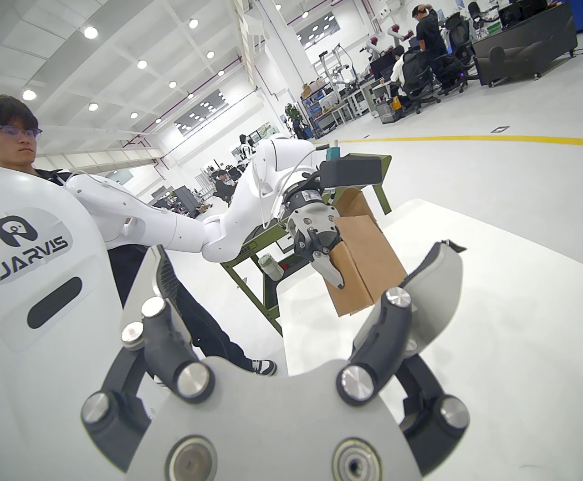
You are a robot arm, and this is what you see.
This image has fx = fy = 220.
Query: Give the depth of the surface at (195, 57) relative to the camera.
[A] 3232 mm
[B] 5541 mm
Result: B
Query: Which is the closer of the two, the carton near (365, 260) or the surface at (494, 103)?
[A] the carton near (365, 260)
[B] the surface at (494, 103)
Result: A
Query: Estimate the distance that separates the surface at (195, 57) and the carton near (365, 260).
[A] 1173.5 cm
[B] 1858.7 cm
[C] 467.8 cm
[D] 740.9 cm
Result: D
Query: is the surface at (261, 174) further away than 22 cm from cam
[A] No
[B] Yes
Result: B
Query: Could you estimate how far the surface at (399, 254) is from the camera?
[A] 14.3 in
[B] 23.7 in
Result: B
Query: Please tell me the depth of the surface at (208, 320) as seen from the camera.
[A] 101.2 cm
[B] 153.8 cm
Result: A
